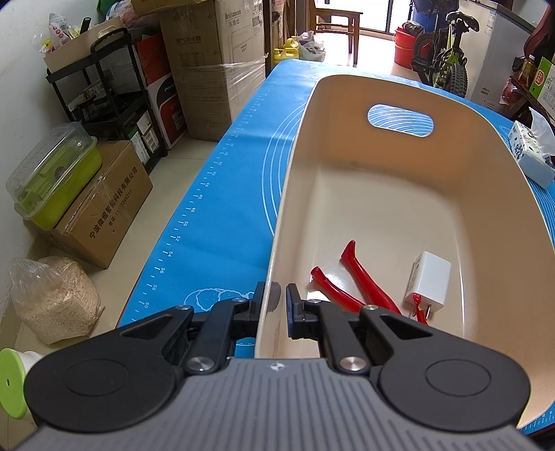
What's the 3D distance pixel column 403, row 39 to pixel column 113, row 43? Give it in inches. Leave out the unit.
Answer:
76.8
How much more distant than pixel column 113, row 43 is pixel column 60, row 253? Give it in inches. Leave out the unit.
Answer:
4.9
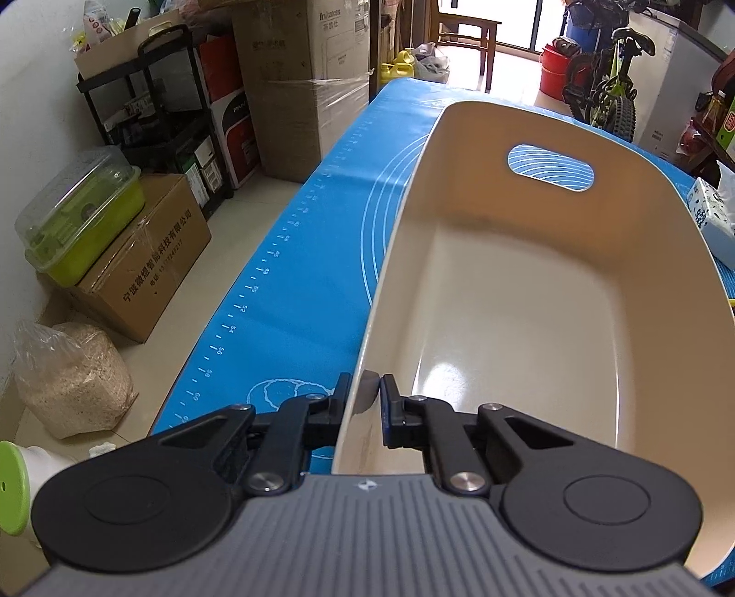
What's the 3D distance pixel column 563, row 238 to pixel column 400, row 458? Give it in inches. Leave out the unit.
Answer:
9.4
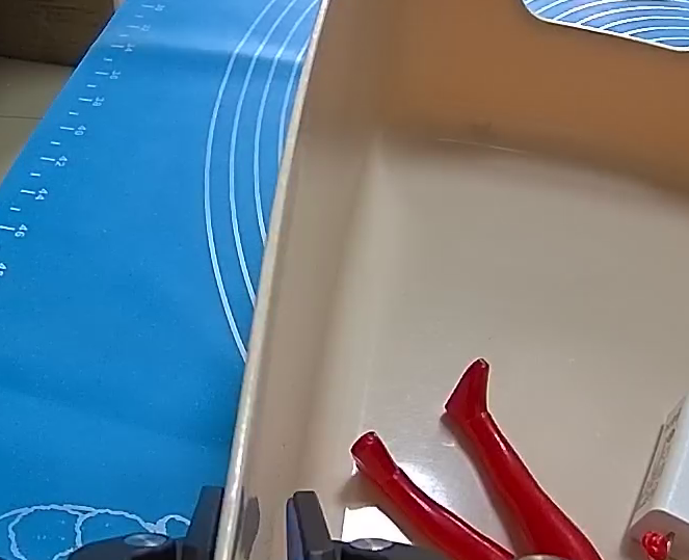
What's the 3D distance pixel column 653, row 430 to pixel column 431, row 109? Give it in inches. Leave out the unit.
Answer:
5.9
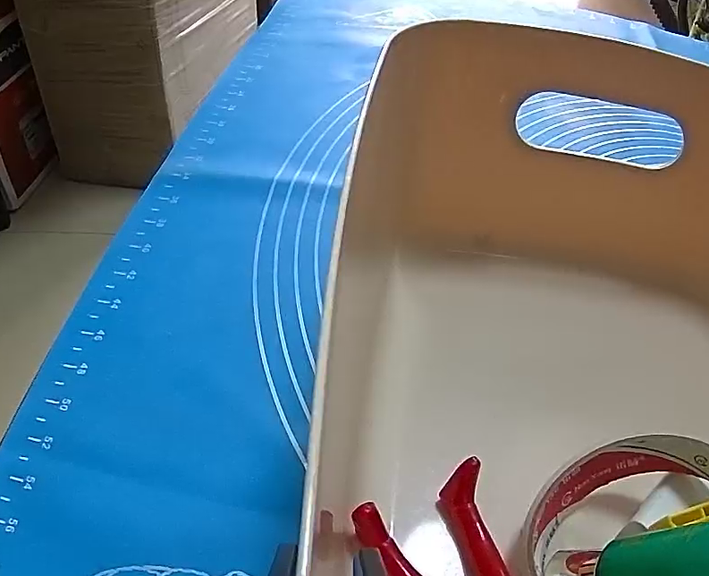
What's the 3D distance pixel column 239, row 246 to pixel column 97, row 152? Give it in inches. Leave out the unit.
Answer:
32.7
